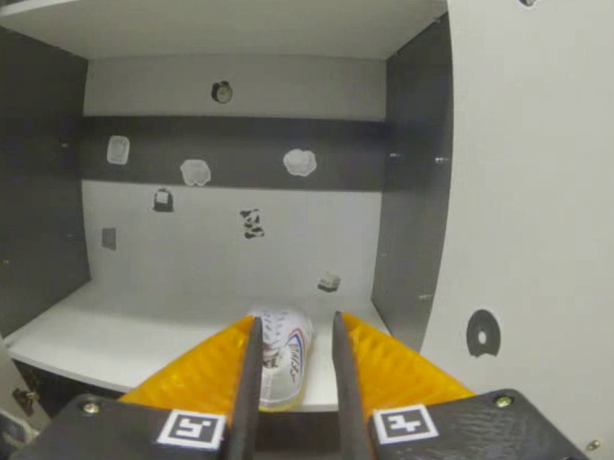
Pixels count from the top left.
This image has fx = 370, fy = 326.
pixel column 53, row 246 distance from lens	449mm
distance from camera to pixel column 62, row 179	459mm
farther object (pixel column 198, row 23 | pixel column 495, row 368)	Pixel column 198, row 23
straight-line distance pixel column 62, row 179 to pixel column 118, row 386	362mm
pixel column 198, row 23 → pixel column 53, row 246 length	423mm
